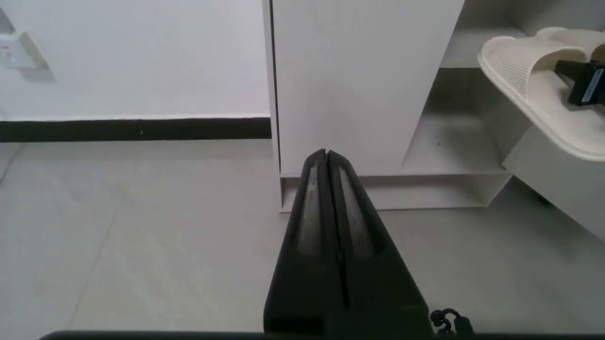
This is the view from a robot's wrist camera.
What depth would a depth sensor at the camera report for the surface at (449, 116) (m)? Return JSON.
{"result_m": 0.792}

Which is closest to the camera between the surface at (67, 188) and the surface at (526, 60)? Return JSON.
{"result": "surface at (526, 60)"}

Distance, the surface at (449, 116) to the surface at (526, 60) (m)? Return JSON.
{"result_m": 0.419}

